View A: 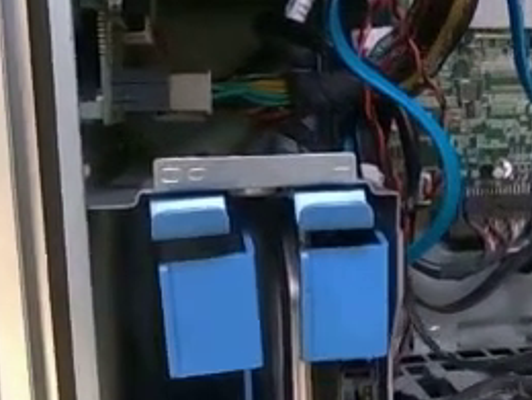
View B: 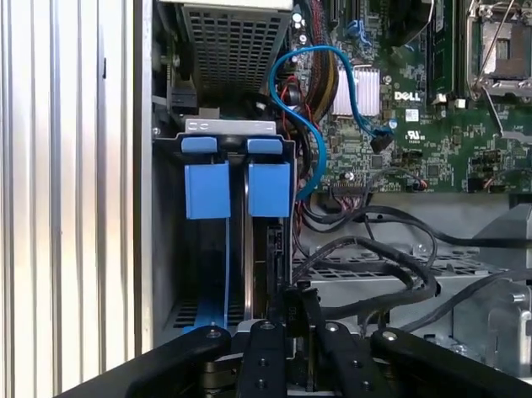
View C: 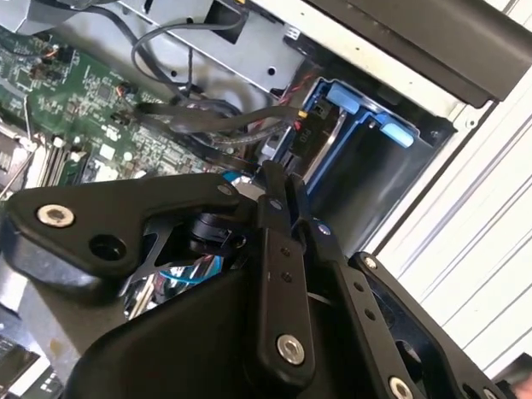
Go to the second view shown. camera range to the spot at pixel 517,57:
0.335 meters.
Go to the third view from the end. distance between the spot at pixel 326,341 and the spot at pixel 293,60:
0.105 meters.
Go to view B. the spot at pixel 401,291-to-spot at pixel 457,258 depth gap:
0.068 meters.
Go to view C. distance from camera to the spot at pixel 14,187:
0.367 meters.
